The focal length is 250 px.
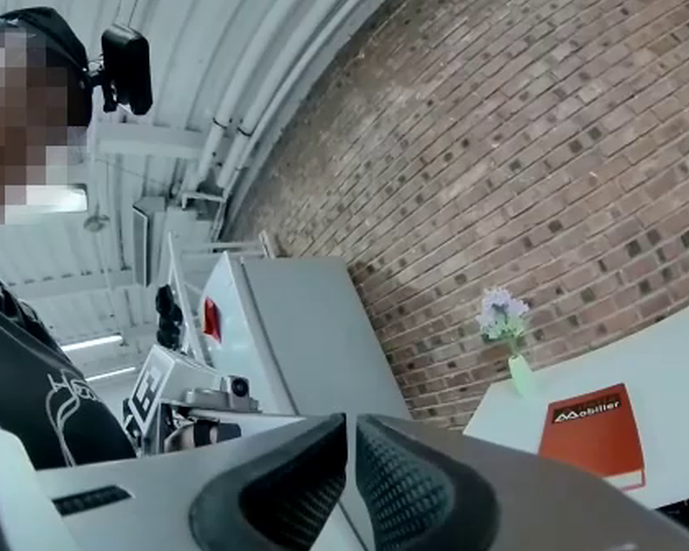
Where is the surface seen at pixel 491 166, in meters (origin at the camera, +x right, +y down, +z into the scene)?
(0.531, -0.401, 0.781)

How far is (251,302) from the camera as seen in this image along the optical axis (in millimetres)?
785

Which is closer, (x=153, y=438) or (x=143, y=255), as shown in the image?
(x=153, y=438)

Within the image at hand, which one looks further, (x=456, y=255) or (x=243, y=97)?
(x=243, y=97)

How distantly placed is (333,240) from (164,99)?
1.595 m

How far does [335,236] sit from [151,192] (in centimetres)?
192.1

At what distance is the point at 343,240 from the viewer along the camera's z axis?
1.306 m

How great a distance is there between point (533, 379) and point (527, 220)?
20.37 inches

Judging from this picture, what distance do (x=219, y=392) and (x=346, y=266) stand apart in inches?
44.23

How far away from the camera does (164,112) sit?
1.386m

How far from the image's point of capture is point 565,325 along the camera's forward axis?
0.651m

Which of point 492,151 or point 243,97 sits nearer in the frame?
point 492,151

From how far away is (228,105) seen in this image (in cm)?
124.0

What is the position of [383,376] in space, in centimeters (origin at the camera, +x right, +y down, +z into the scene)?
(17.0, 44.5, 102.9)

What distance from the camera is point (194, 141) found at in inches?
62.59

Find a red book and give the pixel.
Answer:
(589, 433)

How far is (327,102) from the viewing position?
1.303 m

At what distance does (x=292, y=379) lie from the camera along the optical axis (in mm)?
748
